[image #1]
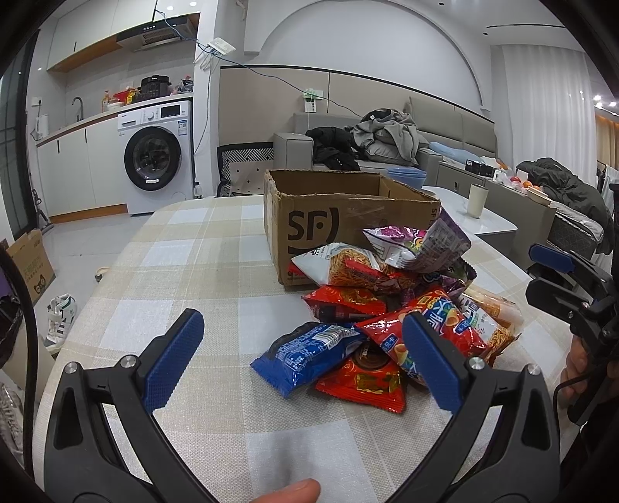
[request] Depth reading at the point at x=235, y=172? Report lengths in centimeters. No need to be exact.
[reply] 215
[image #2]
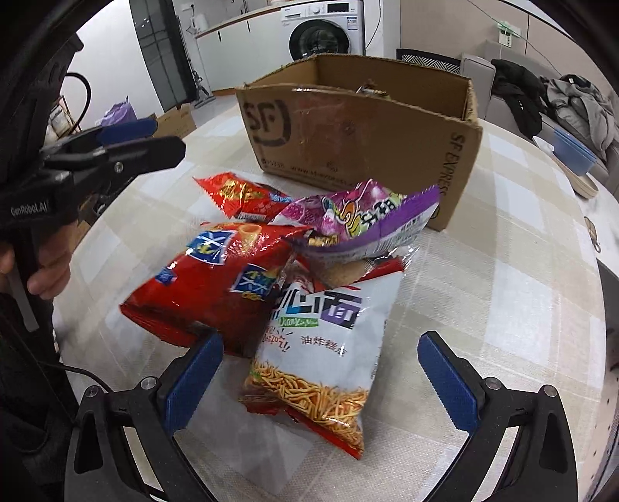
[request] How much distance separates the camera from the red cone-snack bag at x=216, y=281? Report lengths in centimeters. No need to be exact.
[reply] 10
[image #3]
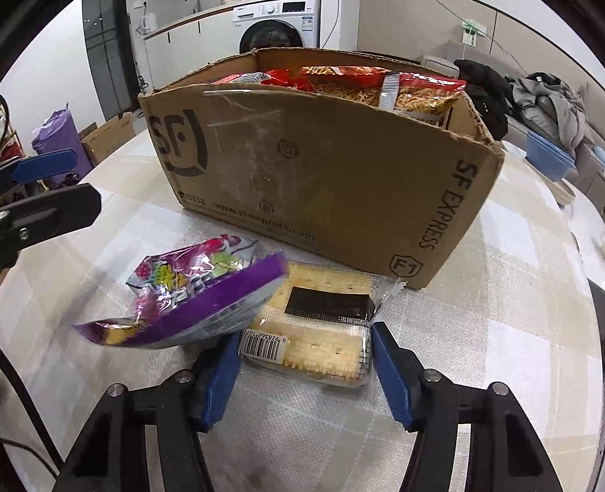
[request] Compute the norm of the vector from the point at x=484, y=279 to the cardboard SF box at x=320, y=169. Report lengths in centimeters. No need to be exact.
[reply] 15
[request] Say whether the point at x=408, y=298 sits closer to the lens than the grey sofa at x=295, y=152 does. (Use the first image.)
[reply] yes
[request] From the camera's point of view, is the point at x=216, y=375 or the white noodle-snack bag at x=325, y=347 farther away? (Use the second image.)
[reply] point at x=216, y=375
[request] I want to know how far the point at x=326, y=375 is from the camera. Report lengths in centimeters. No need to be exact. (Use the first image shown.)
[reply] 17
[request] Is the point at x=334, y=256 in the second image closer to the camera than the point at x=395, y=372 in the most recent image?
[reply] no
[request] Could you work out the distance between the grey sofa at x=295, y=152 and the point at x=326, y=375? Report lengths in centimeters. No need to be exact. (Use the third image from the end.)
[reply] 149
